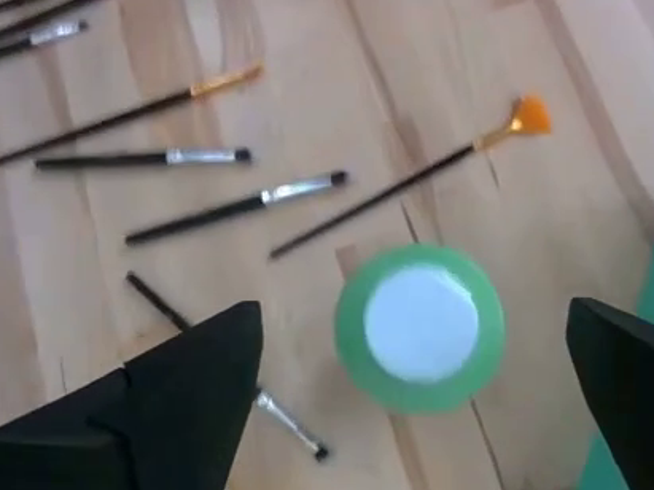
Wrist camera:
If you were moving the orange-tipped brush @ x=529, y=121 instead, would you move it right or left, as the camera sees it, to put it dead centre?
left
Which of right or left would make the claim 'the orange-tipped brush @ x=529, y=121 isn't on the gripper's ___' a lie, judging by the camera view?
right
